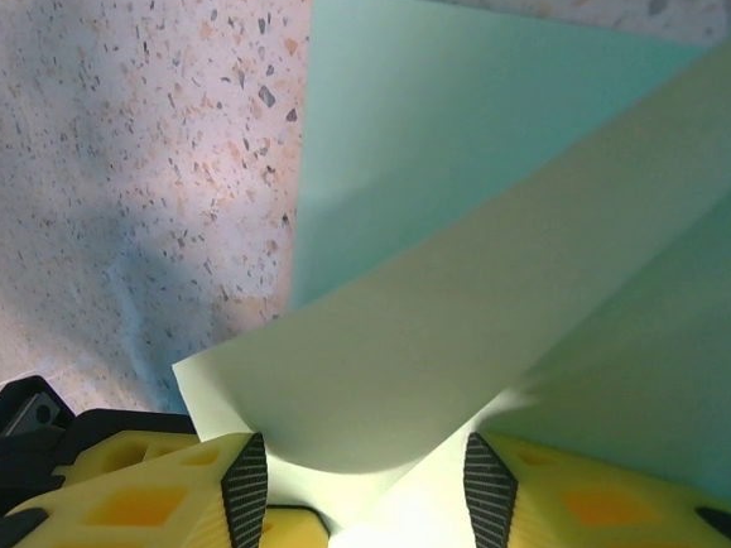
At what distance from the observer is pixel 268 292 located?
11.9 centimetres

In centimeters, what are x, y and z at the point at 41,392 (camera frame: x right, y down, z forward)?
(-10.6, 3.9, 15.9)

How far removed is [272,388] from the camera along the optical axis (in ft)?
0.314

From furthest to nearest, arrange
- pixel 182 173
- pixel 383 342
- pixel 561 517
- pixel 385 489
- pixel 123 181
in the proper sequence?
pixel 123 181
pixel 182 173
pixel 385 489
pixel 383 342
pixel 561 517

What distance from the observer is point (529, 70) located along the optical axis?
2.54 inches

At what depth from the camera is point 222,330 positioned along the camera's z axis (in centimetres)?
14.0

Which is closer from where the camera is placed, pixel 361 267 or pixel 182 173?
pixel 361 267

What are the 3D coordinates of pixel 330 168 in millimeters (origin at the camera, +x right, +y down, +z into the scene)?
(-7, -20, 93)

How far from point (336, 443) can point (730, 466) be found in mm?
63

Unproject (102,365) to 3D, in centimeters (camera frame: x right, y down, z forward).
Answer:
(-12.0, 4.2, 22.3)

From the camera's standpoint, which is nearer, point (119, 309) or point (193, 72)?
point (193, 72)

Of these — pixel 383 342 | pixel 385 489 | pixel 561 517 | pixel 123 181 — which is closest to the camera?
pixel 561 517

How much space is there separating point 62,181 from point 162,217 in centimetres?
7.0

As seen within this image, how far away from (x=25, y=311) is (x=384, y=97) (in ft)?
0.952

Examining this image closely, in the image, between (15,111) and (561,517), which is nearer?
(561,517)

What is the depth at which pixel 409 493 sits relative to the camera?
0.359ft

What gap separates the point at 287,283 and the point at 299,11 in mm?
56

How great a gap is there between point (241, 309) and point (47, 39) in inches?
4.28

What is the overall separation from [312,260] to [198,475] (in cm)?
4.8

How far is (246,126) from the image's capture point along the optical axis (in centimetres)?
10.4

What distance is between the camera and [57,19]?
14.3 cm

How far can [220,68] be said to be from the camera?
0.104 metres

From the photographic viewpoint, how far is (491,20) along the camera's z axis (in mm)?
66
